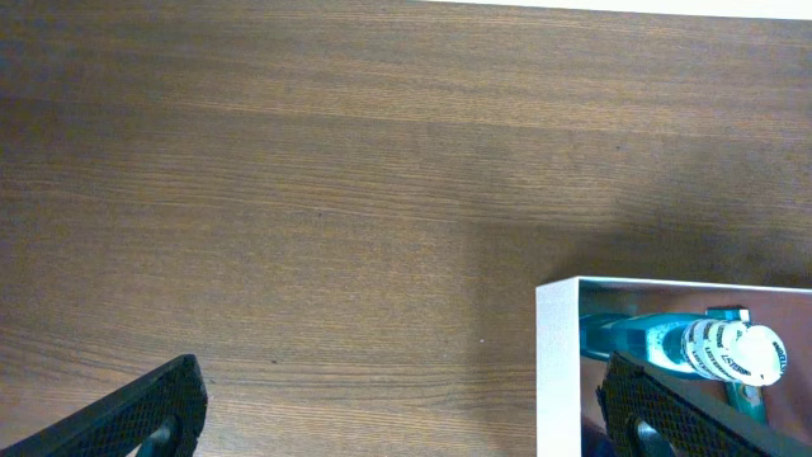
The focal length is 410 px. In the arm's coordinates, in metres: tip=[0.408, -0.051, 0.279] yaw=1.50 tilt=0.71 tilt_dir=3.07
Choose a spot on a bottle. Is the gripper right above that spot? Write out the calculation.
Bottle: pixel (731, 351)
Going straight down, the gripper lands at: (407, 346)
Error right in the picture ≈ 0.167 m
Error up in the picture ≈ 0.002 m
Picture right, in the arm's axes = (cos(yaw), sin(yaw)) = (cos(1.50), sin(1.50)) = (0.071, 0.997)
Picture up, in the arm's axes = (-sin(yaw), cos(yaw)) = (-0.997, 0.071)
Move = error right · picture right + error up · picture up = 0.167 · (0.071, 0.997) + 0.002 · (-0.997, 0.071) = (0.010, 0.167) m
Target = tip + move = (0.408, -0.051) + (0.010, 0.167) = (0.418, 0.116) m
Length of the move = √(0.010² + 0.167²) = 0.167 m
Lined up (within 0.02 m)? 0.167 ≥ 0.02, so no
